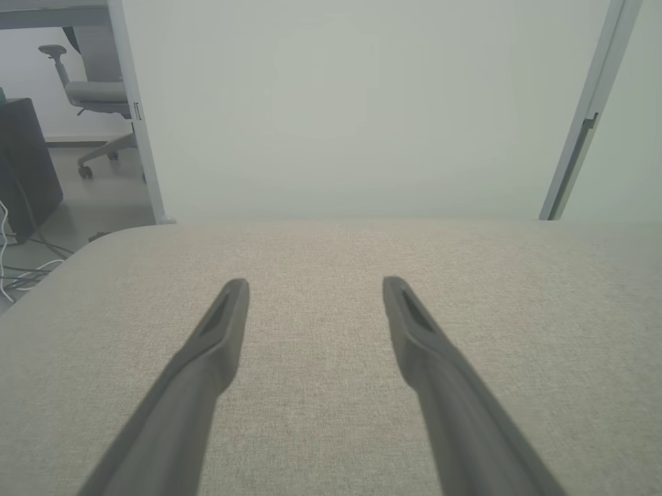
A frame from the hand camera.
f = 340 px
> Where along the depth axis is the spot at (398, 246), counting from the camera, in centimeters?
43.7 centimeters
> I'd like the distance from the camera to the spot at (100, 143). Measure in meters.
2.636 meters
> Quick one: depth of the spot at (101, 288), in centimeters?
35.0 centimeters
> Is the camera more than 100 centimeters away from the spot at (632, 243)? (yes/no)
no
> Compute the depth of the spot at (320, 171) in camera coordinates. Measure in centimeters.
80.1 centimeters
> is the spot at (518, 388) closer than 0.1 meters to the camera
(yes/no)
no
